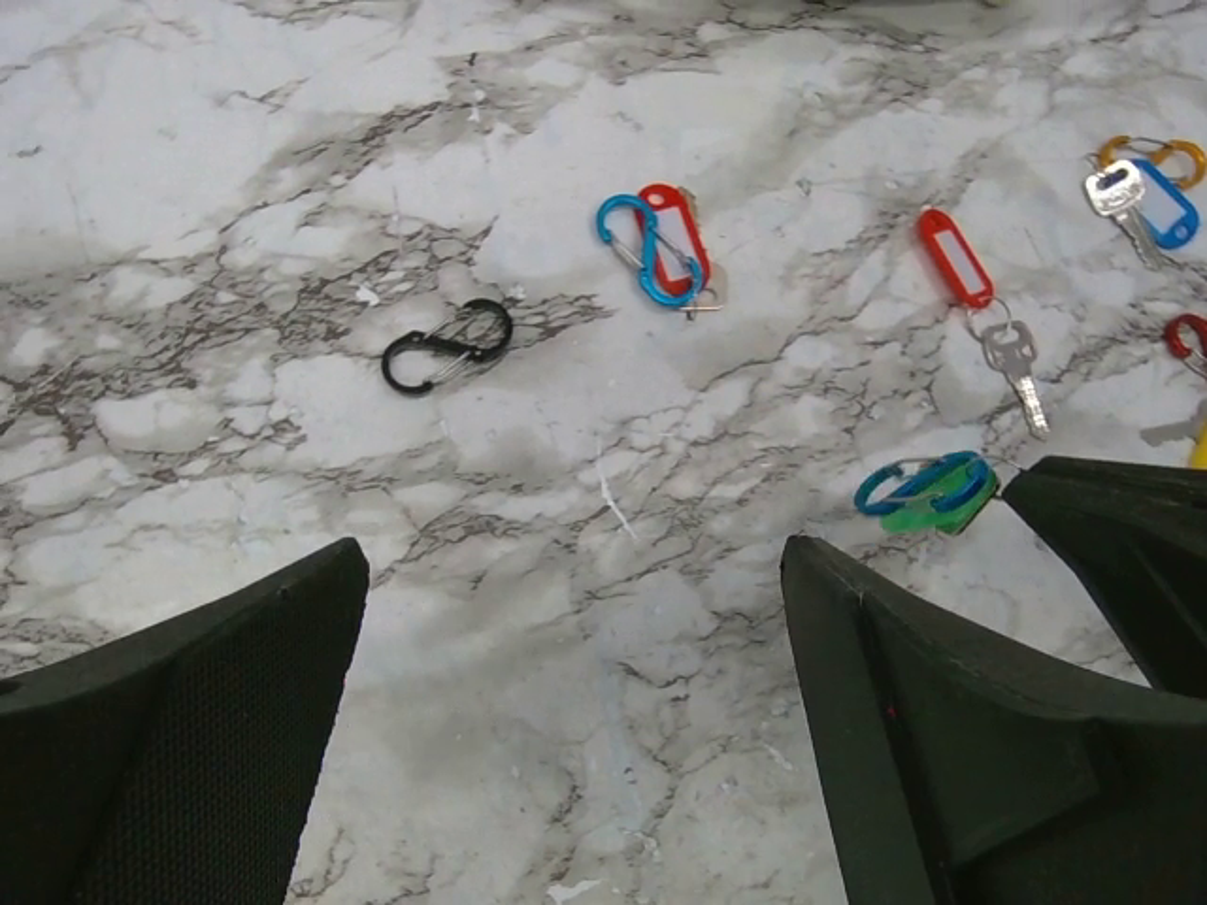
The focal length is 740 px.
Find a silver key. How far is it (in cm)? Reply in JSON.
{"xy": [1008, 344], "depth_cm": 31.5}
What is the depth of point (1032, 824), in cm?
6.4
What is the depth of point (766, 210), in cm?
30.7
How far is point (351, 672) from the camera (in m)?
0.25
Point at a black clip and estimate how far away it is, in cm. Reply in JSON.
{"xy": [412, 340], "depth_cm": 26.7}
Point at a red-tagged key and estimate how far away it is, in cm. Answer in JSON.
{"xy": [966, 278], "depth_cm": 31.4}
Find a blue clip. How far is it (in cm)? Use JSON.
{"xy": [647, 264], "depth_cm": 28.6}
